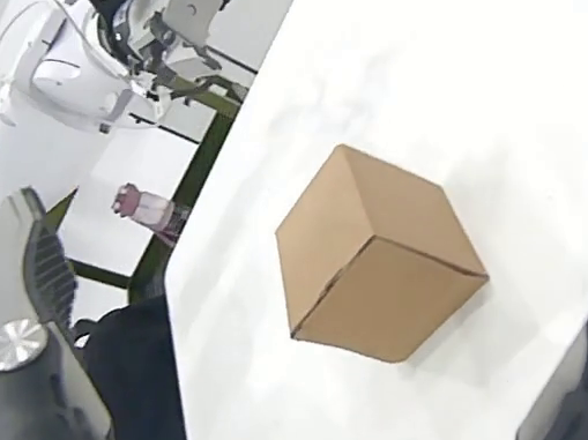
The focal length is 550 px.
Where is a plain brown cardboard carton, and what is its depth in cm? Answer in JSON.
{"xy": [378, 261], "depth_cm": 28.1}
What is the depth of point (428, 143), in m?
0.396
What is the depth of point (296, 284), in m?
0.315
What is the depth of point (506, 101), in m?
0.342
